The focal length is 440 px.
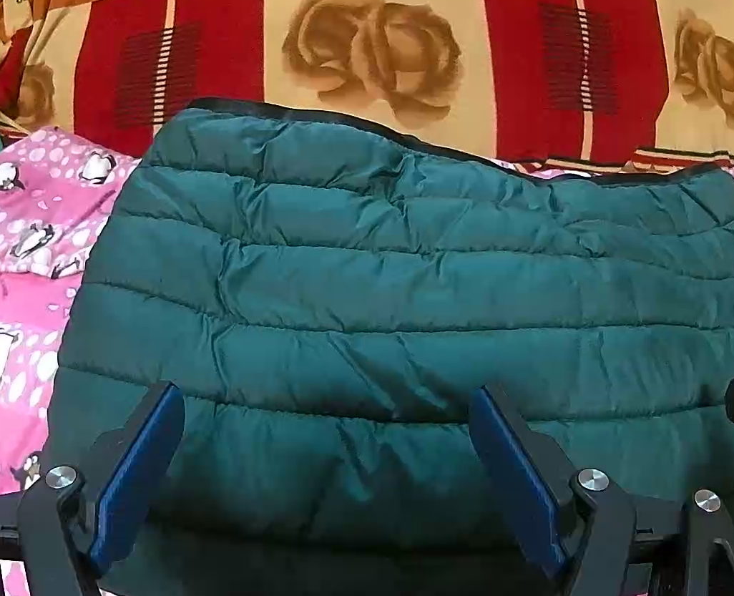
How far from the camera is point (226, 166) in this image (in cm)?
21.5

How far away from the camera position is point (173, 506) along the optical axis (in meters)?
0.12

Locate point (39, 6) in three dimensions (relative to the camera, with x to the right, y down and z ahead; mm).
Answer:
(-472, -431, 404)

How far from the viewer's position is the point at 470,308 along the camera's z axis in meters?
0.17

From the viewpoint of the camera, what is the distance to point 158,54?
1.466ft

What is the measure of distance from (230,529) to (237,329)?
75 millimetres

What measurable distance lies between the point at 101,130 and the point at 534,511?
590mm

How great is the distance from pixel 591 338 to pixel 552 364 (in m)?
0.02

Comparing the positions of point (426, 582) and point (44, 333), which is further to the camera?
point (44, 333)

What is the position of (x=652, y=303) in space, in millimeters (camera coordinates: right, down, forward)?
(133, 4, 174)

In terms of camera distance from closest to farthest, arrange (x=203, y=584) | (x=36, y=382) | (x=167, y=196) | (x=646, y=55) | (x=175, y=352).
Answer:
(x=203, y=584), (x=175, y=352), (x=167, y=196), (x=36, y=382), (x=646, y=55)

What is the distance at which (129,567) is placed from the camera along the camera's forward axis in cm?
11.5

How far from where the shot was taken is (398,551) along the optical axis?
12.2cm

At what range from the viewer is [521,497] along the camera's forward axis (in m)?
0.09

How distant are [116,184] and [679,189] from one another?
1.744 ft

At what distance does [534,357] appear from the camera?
15.5 cm

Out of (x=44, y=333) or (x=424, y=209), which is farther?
(x=44, y=333)

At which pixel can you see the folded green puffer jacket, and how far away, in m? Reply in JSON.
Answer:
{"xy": [432, 328], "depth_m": 0.166}
